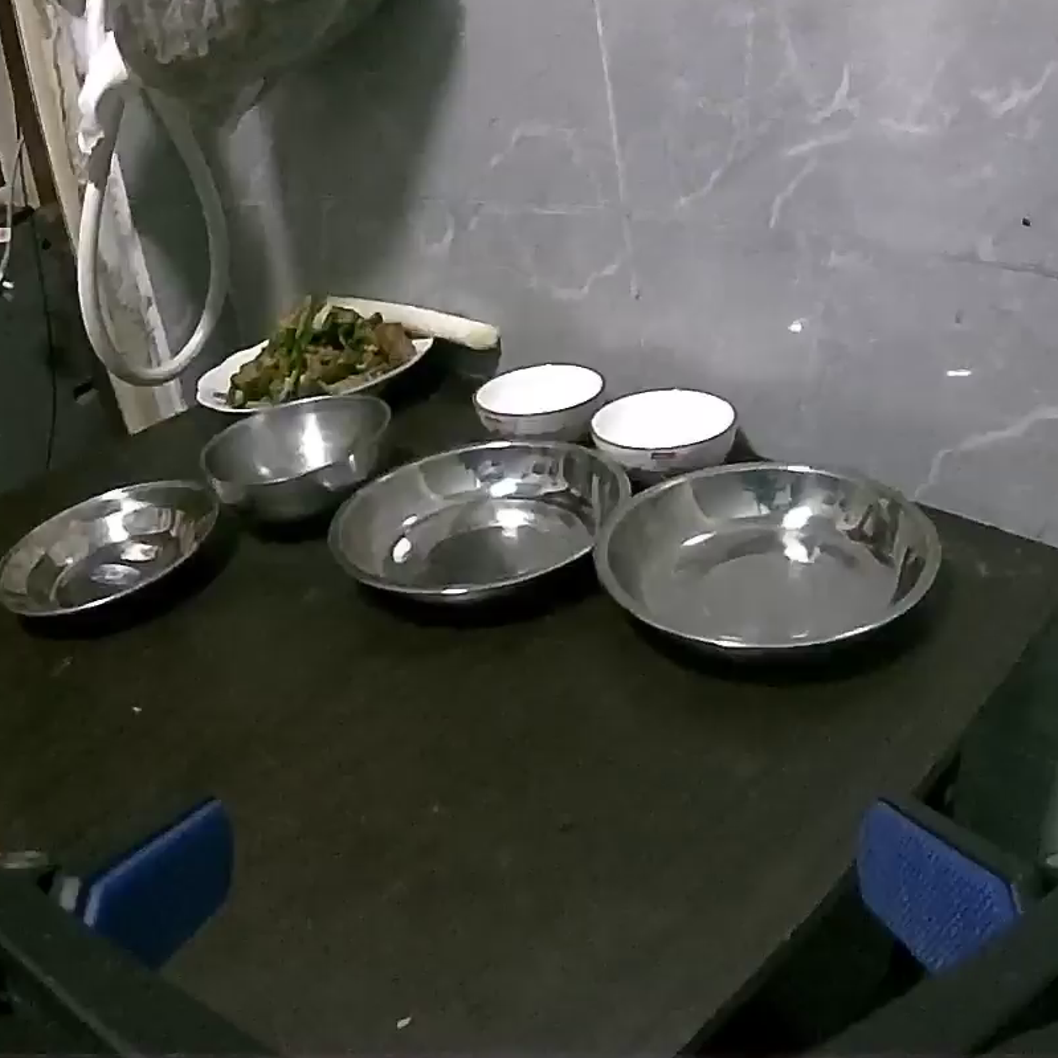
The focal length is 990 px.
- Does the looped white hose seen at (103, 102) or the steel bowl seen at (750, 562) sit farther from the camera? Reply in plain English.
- The looped white hose, I'd say.
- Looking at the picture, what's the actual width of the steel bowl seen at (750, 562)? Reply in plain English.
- Around 163 mm across.
